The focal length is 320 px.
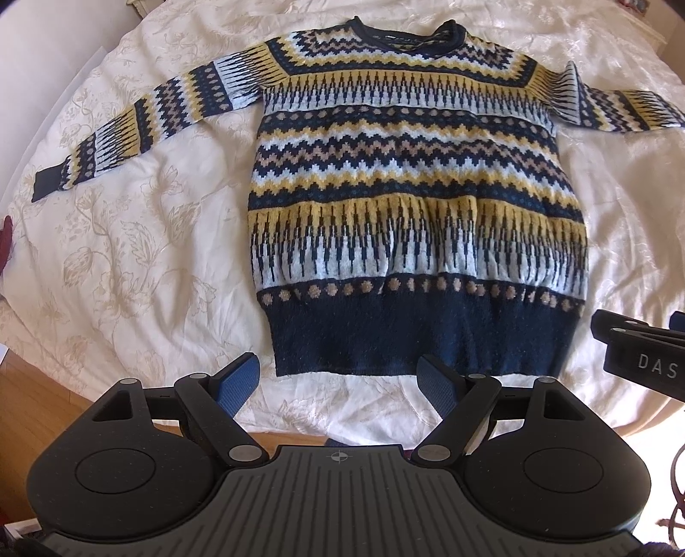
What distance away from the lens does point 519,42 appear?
36.9 cm

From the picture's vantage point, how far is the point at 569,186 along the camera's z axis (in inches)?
11.62

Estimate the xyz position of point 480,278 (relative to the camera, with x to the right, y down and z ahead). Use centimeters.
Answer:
(13.2, -0.8, 28.0)

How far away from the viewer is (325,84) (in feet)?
1.20

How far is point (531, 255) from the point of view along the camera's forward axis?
272 millimetres

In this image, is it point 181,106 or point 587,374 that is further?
point 181,106

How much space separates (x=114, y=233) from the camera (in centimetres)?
31.6

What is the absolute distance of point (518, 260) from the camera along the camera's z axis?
271 millimetres

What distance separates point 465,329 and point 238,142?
0.33 meters

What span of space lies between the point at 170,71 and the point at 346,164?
37.5cm

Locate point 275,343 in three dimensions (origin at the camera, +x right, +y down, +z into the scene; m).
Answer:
(-0.058, 0.051, 0.279)

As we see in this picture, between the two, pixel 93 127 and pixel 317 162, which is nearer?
pixel 317 162

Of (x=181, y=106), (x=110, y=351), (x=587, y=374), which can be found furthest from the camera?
(x=181, y=106)

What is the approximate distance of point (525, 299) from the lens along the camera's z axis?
267 millimetres

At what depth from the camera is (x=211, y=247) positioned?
1.018 ft

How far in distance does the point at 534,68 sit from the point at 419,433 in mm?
542

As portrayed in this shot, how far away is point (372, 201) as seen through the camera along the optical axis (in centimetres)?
30.9

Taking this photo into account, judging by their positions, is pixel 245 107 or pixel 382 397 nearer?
pixel 382 397

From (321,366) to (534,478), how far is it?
0.24 m

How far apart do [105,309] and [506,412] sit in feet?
1.29

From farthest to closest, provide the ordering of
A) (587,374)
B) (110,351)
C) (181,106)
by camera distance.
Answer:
(181,106), (110,351), (587,374)

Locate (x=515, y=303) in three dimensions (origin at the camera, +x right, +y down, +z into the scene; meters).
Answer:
(0.164, 0.016, 0.265)
